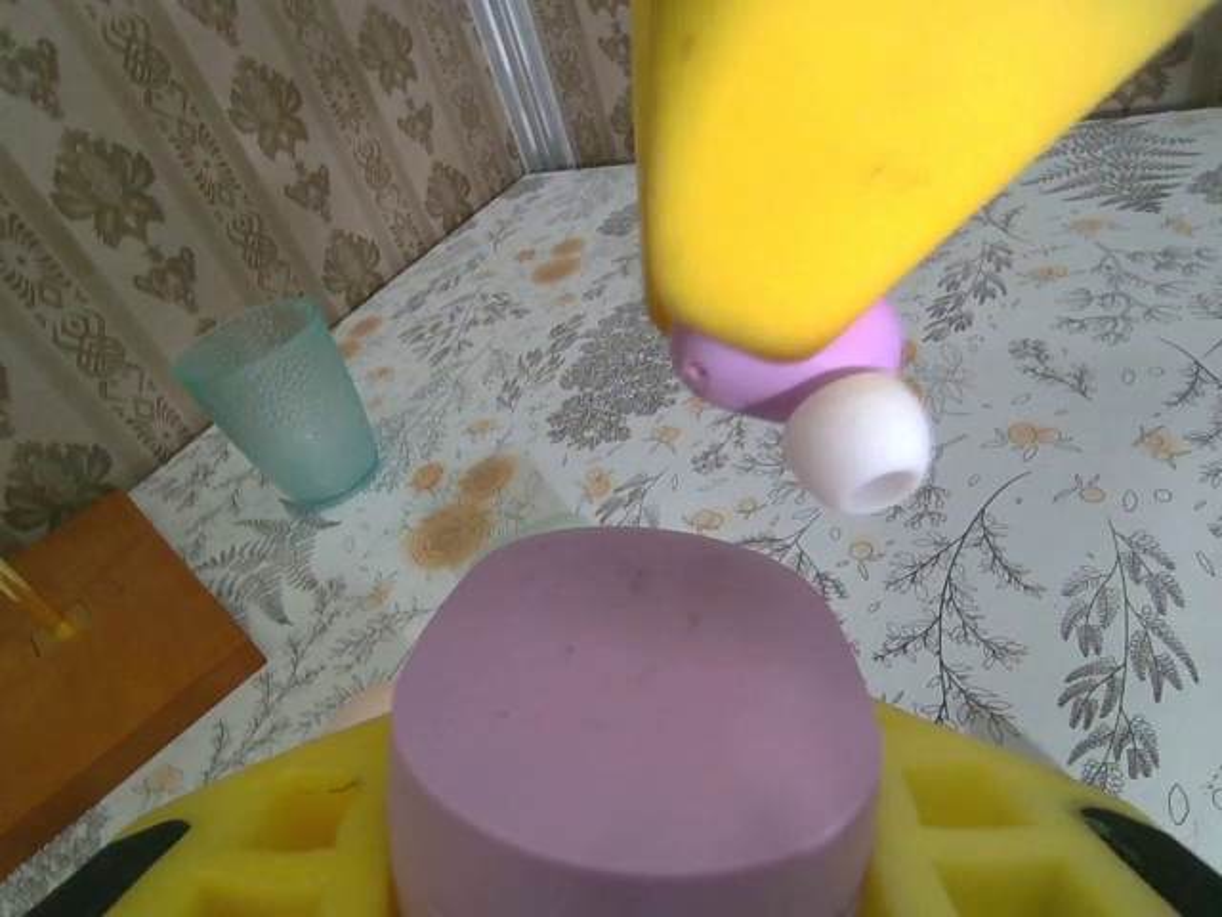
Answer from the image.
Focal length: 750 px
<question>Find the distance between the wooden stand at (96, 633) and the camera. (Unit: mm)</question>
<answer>around 356 mm</answer>
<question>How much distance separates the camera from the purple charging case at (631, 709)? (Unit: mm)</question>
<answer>around 55 mm</answer>
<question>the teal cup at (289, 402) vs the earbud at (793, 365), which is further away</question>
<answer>the teal cup</answer>
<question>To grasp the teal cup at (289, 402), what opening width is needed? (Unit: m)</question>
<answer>around 0.067 m</answer>
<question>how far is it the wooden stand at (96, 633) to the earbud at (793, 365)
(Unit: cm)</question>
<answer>around 40.7 cm</answer>
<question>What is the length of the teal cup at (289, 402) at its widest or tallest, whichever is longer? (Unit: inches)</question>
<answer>around 4.5 in</answer>
